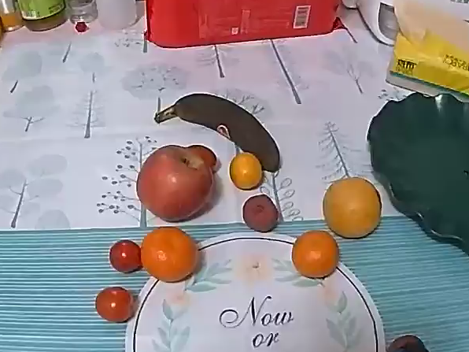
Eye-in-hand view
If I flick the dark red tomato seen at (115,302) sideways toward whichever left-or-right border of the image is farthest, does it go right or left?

right

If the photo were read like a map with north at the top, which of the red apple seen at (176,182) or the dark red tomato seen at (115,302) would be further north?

the red apple

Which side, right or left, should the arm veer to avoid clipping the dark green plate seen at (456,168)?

left

